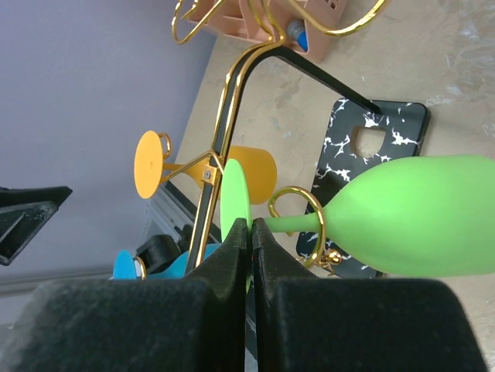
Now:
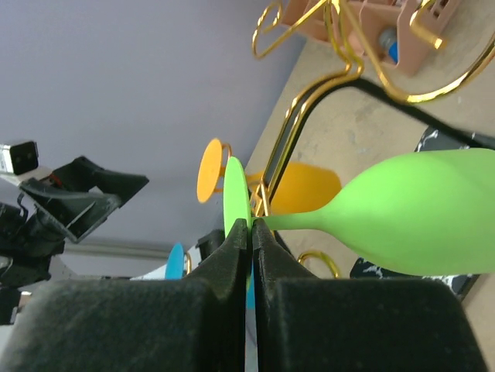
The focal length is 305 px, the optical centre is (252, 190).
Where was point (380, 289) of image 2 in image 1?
on the gripper
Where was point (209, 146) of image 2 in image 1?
[143, 139]
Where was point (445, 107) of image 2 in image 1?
[353, 85]
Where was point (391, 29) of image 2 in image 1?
[297, 20]
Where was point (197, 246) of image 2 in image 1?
[137, 257]
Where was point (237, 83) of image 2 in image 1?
[152, 83]
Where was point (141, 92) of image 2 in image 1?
[44, 100]
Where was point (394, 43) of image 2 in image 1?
[301, 33]
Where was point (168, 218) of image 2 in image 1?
[94, 236]
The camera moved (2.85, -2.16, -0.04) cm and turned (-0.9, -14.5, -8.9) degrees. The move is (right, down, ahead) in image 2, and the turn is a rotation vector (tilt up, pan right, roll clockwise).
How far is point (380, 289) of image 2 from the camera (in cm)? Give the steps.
Match in image 1: it moves with the camera, so can't triangulate
Depth ≈ 3.4 cm
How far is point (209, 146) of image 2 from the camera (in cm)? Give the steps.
Match in image 1: (143, 139)
Lens distortion: small
Without the rotation = (143, 139) rotated by (0.9, 14.5, 8.9) degrees = (233, 127)
Parallax in x = 233 − 209 = 24 px
Pixels from centre = 233 − 252 = -19 px
Depth = (focal length × move right − pixels from centre × move ahead) ÷ parallax = (305 × 2.85 − (-19) × (-0.04)) ÷ 24 = (869.25 − 0.76) ÷ 24 = 868.49 ÷ 24 = 36.2 cm
